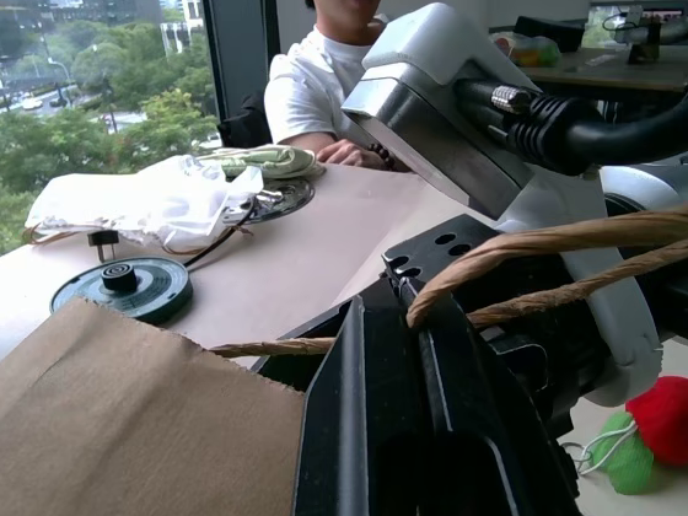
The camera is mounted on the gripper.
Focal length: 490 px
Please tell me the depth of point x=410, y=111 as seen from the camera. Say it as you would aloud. Ten centimetres
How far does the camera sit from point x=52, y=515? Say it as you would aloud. Eight centimetres
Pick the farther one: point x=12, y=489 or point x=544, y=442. Point x=12, y=489
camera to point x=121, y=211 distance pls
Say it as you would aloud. Fifty-eight centimetres
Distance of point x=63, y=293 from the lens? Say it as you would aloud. Forty-seven centimetres
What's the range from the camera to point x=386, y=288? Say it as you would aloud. Ten centimetres
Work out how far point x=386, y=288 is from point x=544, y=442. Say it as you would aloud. Four centimetres
